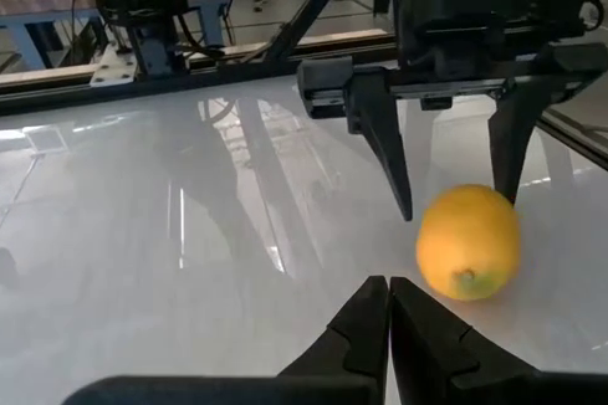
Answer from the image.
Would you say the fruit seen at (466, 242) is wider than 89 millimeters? no
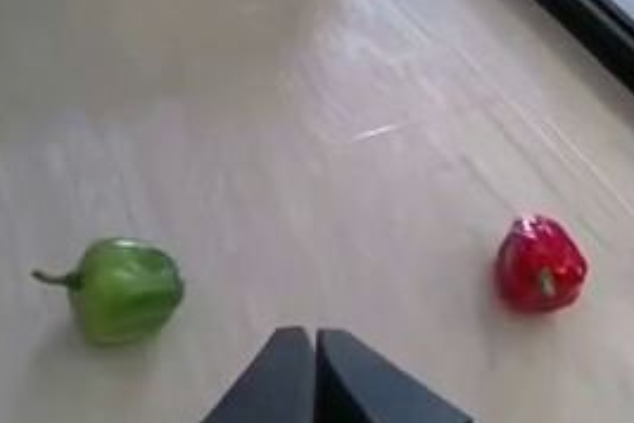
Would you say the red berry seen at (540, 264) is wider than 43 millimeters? no
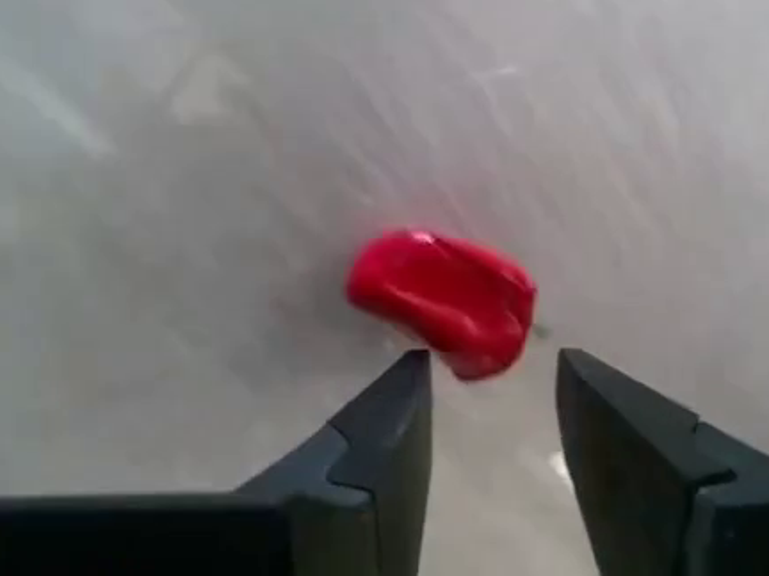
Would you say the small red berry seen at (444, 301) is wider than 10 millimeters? yes
